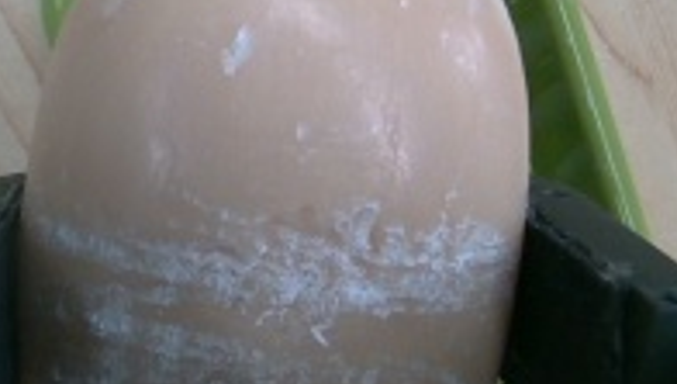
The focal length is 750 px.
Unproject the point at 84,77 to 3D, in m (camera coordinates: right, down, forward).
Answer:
(-0.026, -0.012, 0.075)

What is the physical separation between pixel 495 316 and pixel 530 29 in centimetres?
8.9

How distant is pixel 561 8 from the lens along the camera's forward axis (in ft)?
0.506

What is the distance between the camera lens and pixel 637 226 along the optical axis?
16.6 cm

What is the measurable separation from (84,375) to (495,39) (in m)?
0.056

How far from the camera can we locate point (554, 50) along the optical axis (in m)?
0.158

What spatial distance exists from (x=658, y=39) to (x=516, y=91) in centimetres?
14.0

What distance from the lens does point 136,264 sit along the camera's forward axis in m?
0.074

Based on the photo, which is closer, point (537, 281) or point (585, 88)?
point (537, 281)

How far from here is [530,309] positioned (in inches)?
3.57

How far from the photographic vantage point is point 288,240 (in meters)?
0.074

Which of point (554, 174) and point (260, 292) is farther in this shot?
point (554, 174)

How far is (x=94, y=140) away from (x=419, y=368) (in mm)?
41

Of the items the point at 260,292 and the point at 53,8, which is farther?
the point at 53,8

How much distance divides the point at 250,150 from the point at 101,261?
0.020 m

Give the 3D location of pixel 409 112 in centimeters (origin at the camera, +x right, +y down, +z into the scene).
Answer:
(0.6, -0.8, 7.5)

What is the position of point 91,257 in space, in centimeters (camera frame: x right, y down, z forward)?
(-2.6, 0.7, 7.5)

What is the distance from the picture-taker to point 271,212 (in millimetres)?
73

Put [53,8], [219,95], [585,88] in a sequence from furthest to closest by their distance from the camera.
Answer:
1. [585,88]
2. [53,8]
3. [219,95]

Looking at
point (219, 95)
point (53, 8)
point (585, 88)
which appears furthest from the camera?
point (585, 88)

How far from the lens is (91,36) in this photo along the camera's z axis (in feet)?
0.249

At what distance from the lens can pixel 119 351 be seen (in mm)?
76
